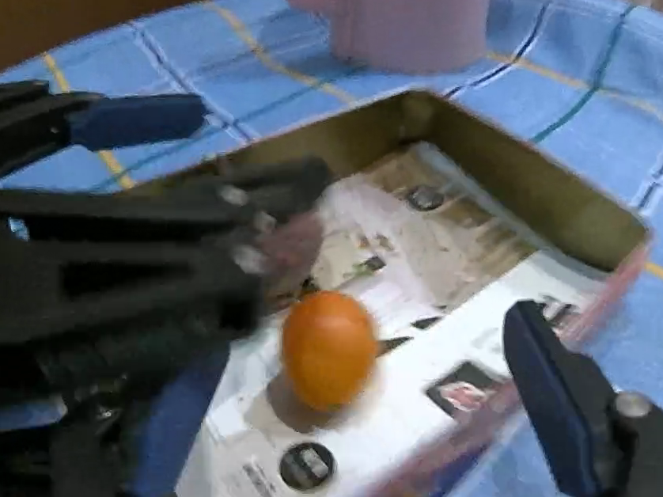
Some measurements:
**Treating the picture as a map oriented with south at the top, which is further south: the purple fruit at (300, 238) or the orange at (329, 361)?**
the purple fruit

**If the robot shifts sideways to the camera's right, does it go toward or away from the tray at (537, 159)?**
toward

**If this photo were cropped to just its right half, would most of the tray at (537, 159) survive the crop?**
yes

